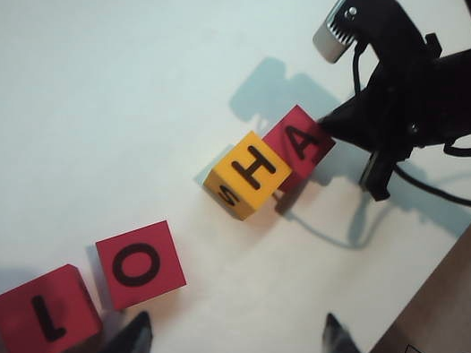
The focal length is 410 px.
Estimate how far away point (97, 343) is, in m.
0.311
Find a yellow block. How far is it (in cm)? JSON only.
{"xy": [247, 176], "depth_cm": 32.7}
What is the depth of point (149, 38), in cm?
39.6
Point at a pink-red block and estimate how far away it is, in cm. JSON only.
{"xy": [297, 138], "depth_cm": 35.8}
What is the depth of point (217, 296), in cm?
34.8
